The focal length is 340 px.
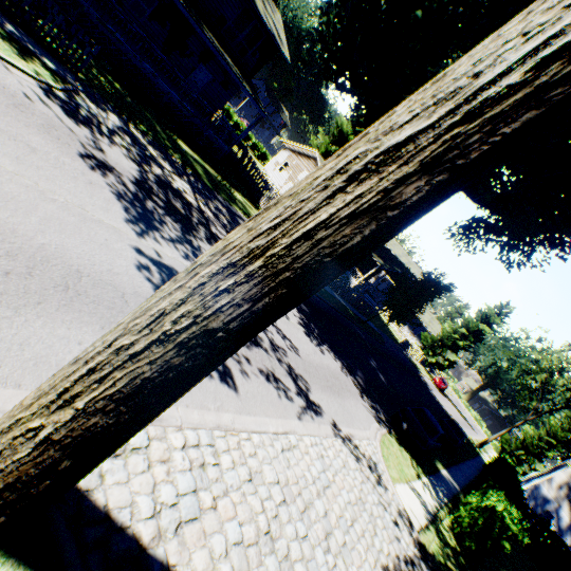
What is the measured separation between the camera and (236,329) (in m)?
2.19

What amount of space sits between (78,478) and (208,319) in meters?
1.92

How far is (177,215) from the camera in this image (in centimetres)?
1103

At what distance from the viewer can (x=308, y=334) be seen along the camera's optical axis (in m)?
14.5

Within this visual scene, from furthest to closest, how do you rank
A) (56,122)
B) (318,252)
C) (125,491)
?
(56,122) > (125,491) > (318,252)

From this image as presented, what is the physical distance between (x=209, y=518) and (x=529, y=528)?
33.4m

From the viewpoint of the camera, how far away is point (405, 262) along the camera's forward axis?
2465 inches

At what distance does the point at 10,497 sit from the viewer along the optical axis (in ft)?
8.65

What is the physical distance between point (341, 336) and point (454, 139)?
18.3 meters

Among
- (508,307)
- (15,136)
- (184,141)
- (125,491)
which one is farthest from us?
(508,307)

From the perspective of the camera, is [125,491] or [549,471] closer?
[125,491]

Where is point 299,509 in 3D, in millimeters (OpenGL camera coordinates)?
(273, -4261, -6504)

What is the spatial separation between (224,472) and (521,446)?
64.2 metres

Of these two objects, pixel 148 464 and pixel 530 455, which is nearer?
pixel 148 464

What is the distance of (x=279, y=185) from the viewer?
38723mm

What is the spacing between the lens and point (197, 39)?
21923mm

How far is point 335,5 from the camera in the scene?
15701 millimetres

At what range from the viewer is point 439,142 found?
6.07 ft

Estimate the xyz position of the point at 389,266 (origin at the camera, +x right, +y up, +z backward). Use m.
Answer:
(12.39, 2.24, -40.35)

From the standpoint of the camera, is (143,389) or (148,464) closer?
(143,389)

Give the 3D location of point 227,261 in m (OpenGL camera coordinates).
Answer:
(-0.36, 0.15, -2.13)

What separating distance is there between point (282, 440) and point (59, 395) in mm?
5993

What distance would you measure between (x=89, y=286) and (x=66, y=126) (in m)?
5.60
